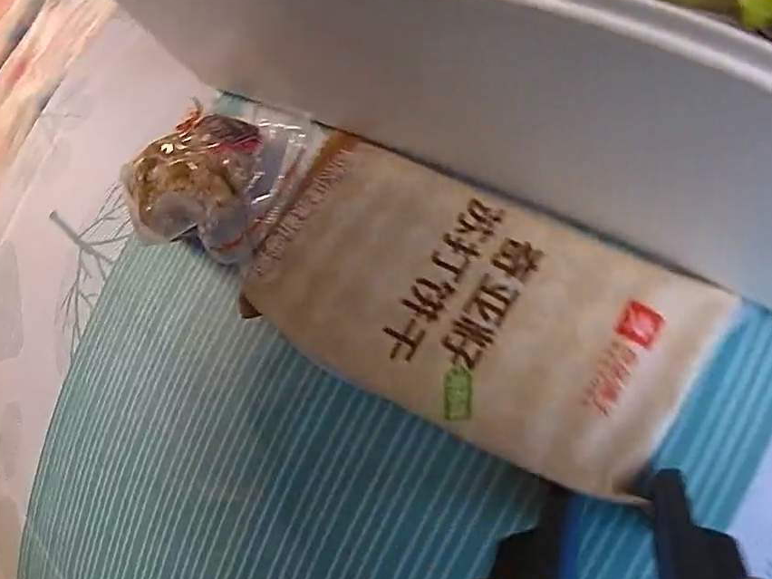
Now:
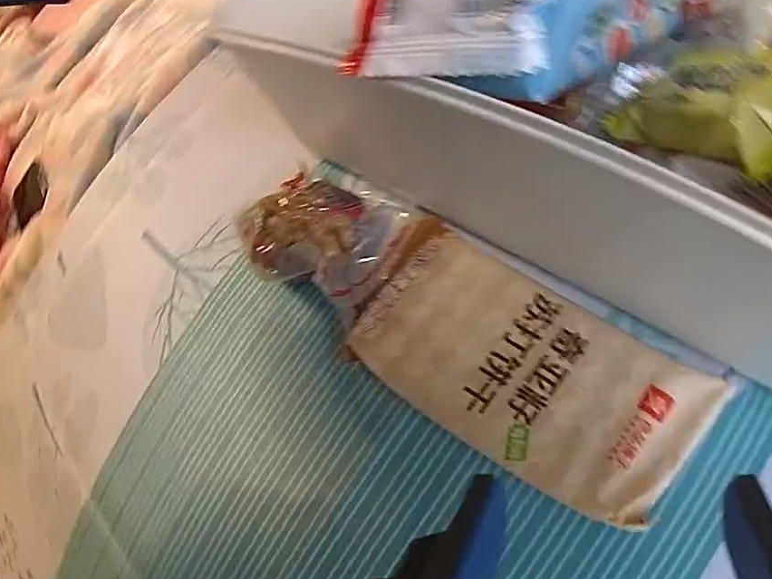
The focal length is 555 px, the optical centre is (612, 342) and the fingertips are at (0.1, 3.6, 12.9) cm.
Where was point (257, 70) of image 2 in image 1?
[134, 2]
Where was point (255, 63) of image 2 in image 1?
out of view
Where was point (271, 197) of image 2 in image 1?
[155, 143]
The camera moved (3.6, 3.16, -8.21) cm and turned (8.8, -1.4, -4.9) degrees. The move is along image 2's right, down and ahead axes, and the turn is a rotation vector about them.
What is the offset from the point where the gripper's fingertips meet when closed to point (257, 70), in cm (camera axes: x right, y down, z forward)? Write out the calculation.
Match in image 1: (134, 2)
Lens distortion: too large to triangulate
Estimated depth ≈ 18.4 cm
Right of the camera ≈ -15.5 cm
Down from the camera ≈ -11.9 cm
From the fingertips = (right, down, depth) - fingertips = (-15.5, -11.9, 18.4) - (0.1, 3.6, 12.9) = (-15.6, -15.5, 5.5) cm
Between the fingers? no
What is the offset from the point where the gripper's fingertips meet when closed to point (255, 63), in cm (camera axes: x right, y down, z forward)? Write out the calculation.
Match in image 1: out of view, so can't triangulate
Estimated depth ≈ 17.8 cm
Right of the camera ≈ -15.2 cm
Down from the camera ≈ -11.9 cm
From the fingertips = (right, down, depth) - fingertips = (-15.2, -11.9, 17.8) - (0.1, 3.6, 12.9) = (-15.3, -15.5, 4.9) cm
Between the fingers? no
